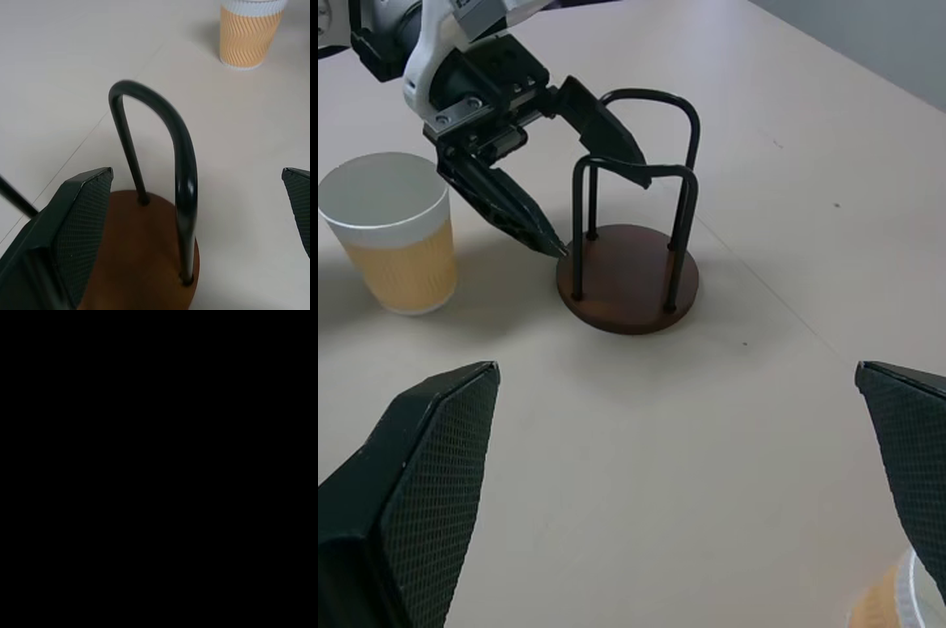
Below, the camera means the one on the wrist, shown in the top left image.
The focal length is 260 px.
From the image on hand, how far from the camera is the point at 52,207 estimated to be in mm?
69

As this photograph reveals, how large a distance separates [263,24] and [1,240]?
31.4 cm

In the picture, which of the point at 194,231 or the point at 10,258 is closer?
the point at 10,258

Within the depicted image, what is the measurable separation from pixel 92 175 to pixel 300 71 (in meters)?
0.297

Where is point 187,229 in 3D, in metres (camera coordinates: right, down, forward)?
(0.011, 0.025, 0.086)

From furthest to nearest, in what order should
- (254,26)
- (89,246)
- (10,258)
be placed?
(254,26) → (89,246) → (10,258)

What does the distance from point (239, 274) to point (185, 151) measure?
0.384 feet

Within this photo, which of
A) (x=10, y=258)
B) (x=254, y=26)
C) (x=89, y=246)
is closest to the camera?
(x=10, y=258)

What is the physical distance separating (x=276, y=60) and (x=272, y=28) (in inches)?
2.08

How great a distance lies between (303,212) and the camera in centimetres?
8.6

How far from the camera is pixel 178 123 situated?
0.084m

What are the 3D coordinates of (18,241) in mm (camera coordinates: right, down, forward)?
(-33, 21, 62)

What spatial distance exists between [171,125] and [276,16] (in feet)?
0.792

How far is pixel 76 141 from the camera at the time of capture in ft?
0.866

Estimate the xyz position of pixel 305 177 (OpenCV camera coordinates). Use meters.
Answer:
(0.052, 0.008, 0.085)

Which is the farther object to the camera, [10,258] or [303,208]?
[303,208]

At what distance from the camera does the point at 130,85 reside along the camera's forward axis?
101 millimetres

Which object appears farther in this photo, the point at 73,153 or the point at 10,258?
the point at 73,153

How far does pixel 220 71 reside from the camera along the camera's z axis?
30.3 centimetres

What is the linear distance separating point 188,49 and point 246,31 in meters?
0.094

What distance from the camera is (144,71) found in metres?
0.318

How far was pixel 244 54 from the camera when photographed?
11.05 inches

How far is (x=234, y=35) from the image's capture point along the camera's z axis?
265 millimetres
